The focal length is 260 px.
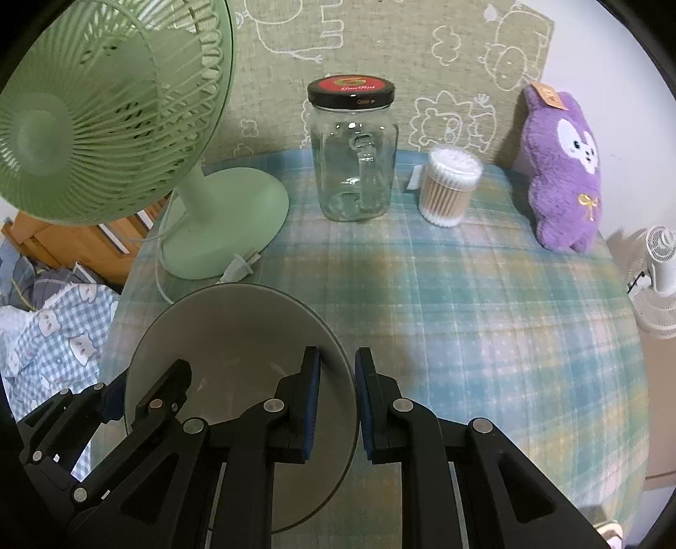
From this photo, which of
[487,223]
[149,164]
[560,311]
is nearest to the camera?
[149,164]

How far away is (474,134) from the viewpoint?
276 millimetres

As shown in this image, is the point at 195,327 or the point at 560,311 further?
the point at 560,311

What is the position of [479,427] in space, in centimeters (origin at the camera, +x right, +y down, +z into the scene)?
(4.5, 4.3, 6.5)

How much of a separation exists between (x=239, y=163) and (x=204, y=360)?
0.968ft

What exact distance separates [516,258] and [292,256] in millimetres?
241

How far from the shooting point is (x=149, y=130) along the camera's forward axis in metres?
0.087

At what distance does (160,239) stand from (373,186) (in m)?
0.240

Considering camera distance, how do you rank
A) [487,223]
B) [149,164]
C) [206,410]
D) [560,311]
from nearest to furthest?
[149,164], [206,410], [560,311], [487,223]

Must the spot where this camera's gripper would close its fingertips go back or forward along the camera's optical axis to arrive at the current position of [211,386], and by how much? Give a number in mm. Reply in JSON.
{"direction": "forward", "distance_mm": 21}

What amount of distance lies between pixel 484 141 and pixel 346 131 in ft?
0.809

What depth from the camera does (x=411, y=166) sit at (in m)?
0.304

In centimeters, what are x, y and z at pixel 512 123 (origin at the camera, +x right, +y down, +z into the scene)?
(24.5, -23.1, 24.3)

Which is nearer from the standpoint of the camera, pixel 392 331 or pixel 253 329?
pixel 253 329

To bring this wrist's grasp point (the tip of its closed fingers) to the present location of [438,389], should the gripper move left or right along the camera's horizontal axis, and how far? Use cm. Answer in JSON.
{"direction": "right", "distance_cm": 7.8}

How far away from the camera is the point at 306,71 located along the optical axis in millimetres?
224

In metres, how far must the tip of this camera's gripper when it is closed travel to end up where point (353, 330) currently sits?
0.082

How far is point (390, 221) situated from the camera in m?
0.267

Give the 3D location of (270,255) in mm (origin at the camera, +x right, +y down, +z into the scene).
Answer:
(-65, -34, 252)

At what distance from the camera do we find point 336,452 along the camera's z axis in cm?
9.4

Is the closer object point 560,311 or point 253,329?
point 253,329

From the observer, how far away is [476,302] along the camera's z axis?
0.215 m

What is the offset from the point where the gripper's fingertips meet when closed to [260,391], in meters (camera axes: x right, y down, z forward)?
(-0.050, 0.030, 0.027)

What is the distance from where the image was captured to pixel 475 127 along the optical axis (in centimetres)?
26.7

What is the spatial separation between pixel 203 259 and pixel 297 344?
0.540 ft

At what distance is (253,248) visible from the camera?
0.238 metres

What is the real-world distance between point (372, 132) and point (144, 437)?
0.232 meters
